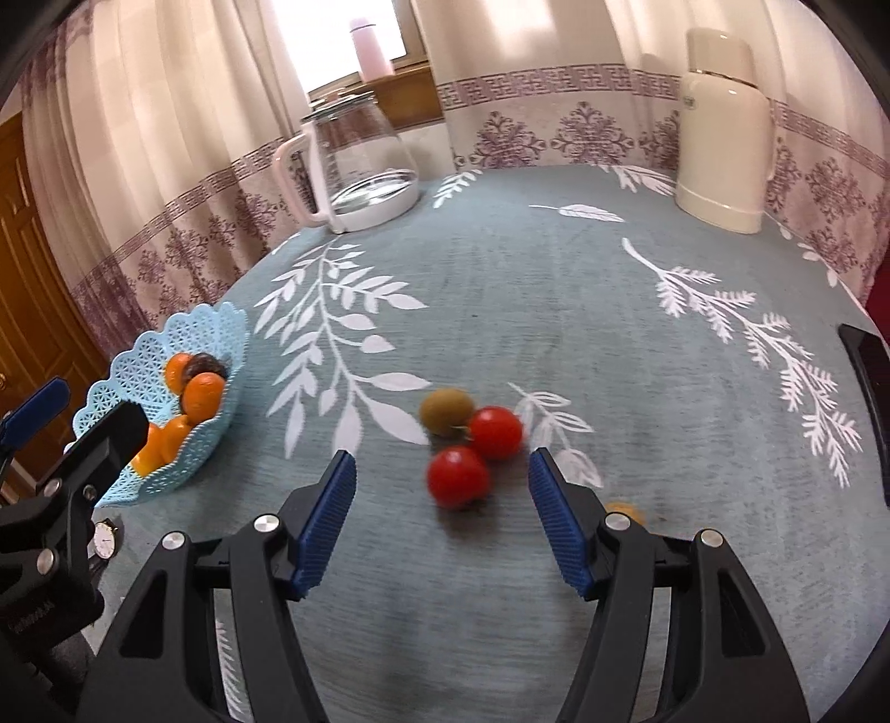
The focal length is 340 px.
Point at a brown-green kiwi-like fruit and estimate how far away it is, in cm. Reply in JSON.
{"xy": [446, 410], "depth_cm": 16.9}
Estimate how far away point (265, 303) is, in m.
0.34
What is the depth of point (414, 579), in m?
0.13
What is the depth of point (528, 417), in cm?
17.7
